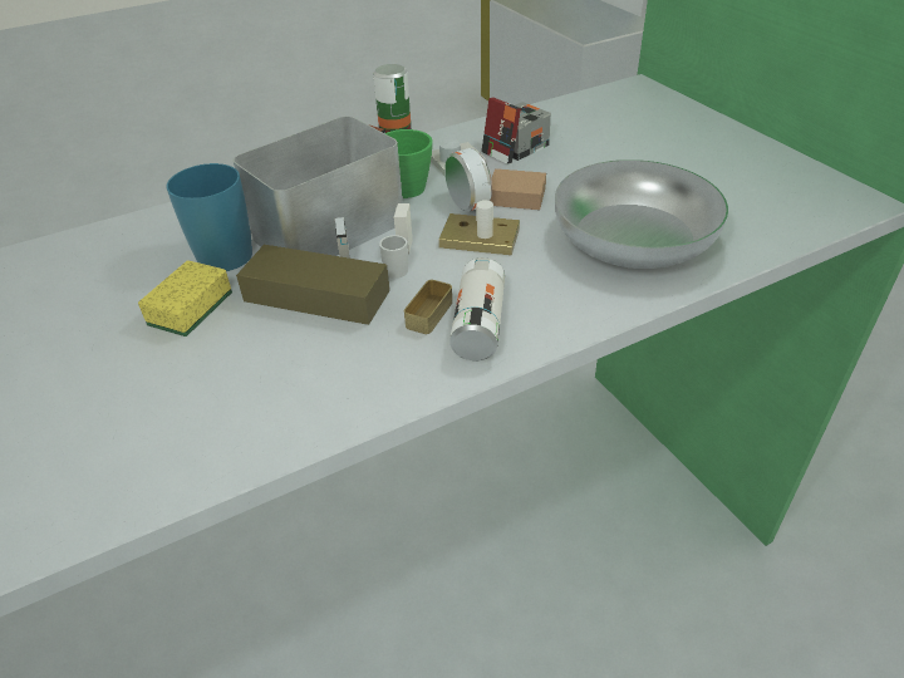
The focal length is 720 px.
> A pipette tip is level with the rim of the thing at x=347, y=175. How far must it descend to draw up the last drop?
120 mm
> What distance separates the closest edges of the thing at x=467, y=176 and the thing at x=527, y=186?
6 mm
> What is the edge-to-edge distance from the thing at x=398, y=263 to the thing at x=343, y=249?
40 mm
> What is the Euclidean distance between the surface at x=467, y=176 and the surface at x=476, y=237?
90 mm
